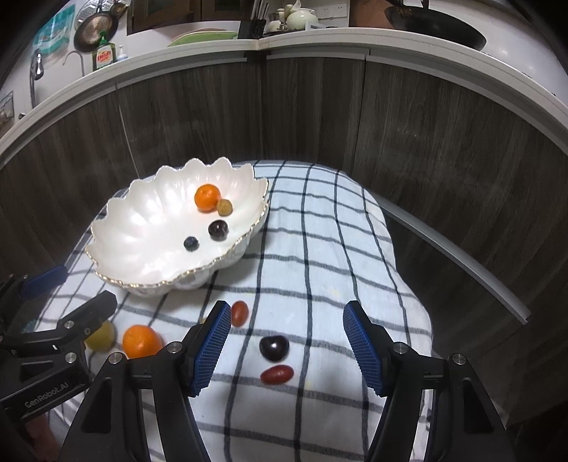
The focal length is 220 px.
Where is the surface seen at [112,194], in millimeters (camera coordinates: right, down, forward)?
(-500, -143, 468)

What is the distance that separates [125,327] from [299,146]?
61.2cm

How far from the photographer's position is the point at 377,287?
243mm

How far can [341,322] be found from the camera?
0.216 meters

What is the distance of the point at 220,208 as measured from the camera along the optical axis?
1.087 feet

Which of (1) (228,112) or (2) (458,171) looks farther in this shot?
(1) (228,112)

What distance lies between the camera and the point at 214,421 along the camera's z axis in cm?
14.3

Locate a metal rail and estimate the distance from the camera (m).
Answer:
(461, 263), 0.363 m

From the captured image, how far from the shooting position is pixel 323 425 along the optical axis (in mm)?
140

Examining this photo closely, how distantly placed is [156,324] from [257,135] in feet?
2.273

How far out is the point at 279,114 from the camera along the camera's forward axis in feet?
1.941

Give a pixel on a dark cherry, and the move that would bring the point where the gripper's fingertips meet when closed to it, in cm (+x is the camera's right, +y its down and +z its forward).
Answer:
[273,348], offset (-1.3, 5.7, 5.4)

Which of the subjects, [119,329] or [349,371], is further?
[119,329]

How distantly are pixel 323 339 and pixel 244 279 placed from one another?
0.395 ft

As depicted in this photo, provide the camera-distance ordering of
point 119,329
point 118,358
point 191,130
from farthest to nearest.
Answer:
1. point 191,130
2. point 119,329
3. point 118,358

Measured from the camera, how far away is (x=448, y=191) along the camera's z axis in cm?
33.3

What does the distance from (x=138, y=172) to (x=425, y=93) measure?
0.718 m

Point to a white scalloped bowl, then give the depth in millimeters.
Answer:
(141, 227), 322 millimeters

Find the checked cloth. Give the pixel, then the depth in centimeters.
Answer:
(319, 248), 29.6 centimeters

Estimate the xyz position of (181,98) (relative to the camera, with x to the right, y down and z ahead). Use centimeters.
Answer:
(-29.2, -40.6, 45.8)

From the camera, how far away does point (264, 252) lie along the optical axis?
296 millimetres
